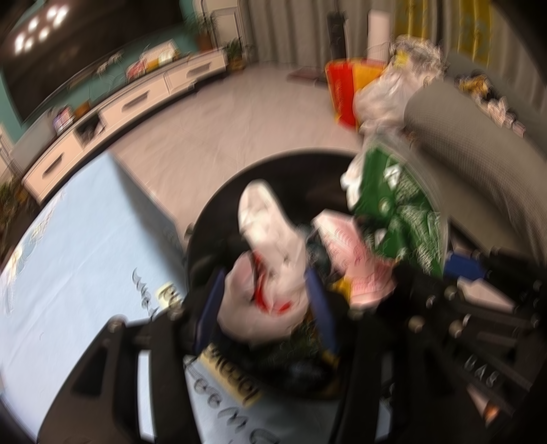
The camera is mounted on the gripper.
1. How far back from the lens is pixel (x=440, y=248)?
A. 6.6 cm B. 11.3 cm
B.
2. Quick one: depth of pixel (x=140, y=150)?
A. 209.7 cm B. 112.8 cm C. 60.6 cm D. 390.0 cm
B.
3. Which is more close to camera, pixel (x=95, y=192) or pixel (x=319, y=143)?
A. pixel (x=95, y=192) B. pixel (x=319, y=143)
A.
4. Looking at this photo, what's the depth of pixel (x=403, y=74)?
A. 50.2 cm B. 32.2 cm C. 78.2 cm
A.
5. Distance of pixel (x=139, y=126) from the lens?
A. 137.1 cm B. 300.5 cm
A.
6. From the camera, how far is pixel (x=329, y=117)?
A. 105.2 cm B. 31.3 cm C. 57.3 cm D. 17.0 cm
A.
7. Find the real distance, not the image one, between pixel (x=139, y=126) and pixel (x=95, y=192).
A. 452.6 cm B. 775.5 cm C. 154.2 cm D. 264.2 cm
C.
